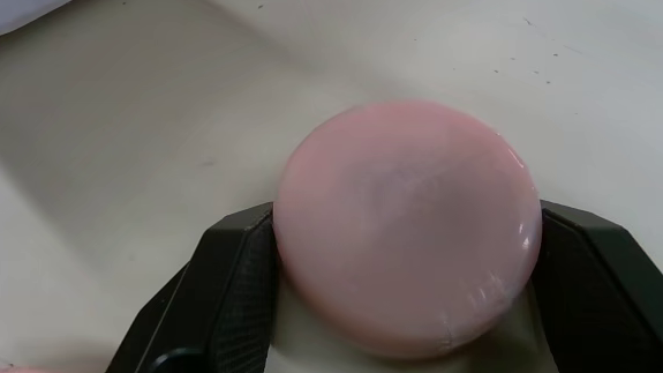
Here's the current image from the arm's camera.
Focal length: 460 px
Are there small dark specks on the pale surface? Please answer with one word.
Yes
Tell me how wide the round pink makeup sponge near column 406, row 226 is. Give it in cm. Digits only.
4.9
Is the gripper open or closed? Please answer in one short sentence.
The gripper is partly open, with its jaws on either side of an object.
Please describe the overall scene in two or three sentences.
A smooth, rounded pink object is positioned between two black gripper jaws above a pale surface. The surface has a few small dark specks and some soft shadows. Part of a whitish item is visible at the upper left corner, and a bit of something pink appears at the lower left.
